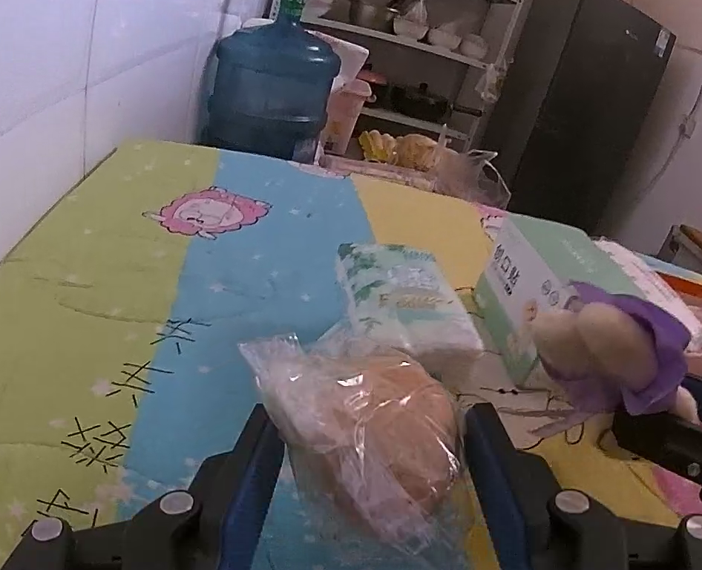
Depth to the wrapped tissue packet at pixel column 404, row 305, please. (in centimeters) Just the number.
18.4
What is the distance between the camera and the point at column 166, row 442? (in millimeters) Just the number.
160
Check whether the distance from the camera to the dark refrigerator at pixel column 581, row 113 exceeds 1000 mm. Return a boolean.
true
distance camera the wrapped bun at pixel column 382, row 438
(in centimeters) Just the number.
9.5
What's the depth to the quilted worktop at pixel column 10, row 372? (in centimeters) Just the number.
16.1
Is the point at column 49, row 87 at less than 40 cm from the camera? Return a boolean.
true
